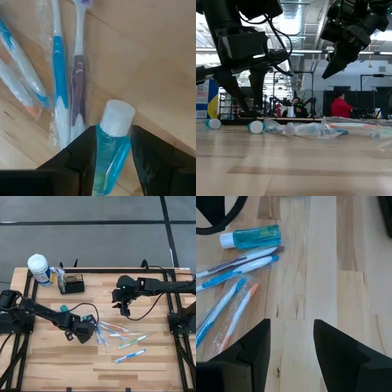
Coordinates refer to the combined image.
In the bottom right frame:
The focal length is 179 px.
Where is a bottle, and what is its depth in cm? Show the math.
Location: (256, 236)
Endpoints: (220, 242), (280, 234)
Size in pixels = √((280 - 220)² + (242 - 234)²) = 61 px
Actual size ≈ 9.1 cm
Distance = focal length × actual size / size in pixels = 179 × 9.1 / 61 = 26.7 cm
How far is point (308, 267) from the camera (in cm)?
26.8
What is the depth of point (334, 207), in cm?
30.1
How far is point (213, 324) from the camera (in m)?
0.244
